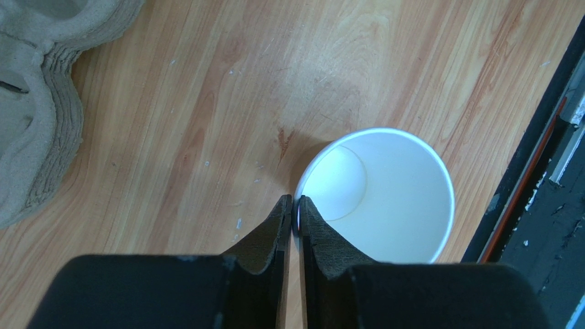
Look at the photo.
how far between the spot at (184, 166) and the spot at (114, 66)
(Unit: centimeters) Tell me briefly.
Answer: The distance is about 8.2cm.
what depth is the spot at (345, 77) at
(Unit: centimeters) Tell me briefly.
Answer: I'd estimate 23.0cm.
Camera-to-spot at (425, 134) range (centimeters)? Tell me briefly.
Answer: About 25.2cm from the camera.
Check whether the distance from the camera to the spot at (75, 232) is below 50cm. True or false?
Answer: True.
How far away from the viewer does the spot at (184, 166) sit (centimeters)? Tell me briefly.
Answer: I'd say 22.1cm.
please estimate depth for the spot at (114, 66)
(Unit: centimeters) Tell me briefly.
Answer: Its depth is about 20.0cm.
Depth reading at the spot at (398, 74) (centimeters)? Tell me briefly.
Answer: Roughly 23.7cm from the viewpoint.
